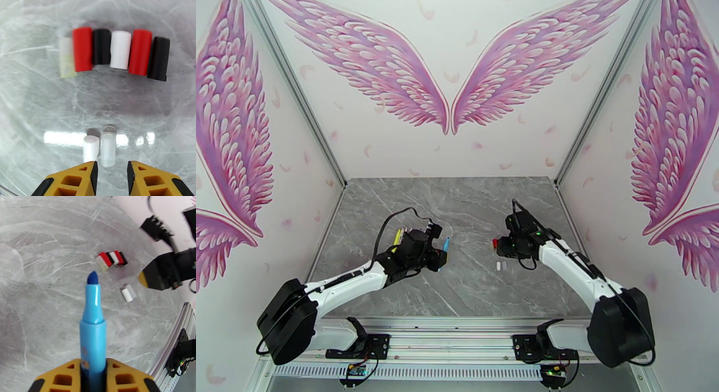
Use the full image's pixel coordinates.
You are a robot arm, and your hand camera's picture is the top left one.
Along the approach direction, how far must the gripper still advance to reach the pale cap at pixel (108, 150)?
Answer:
4.3 cm
